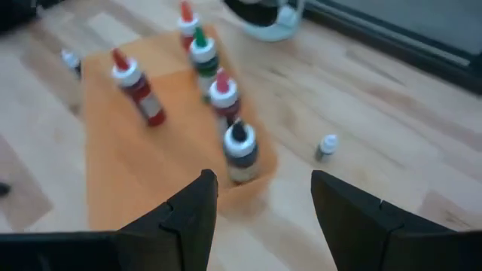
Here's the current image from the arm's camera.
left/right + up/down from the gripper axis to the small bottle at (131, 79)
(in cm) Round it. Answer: Move 14 centimetres left and 2 centimetres up.
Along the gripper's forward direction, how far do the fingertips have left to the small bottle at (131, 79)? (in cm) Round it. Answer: About 18 centimetres along the axis.
